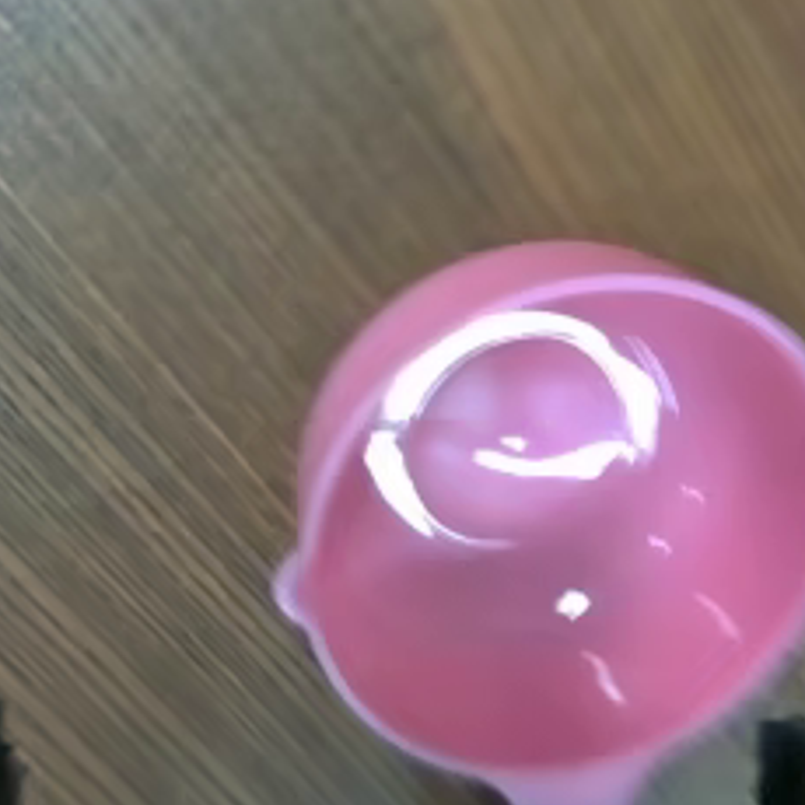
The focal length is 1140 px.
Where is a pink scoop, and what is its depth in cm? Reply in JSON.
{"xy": [593, 512], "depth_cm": 17.2}
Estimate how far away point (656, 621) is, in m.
0.166
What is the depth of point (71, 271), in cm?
16.7
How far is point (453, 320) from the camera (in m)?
0.146
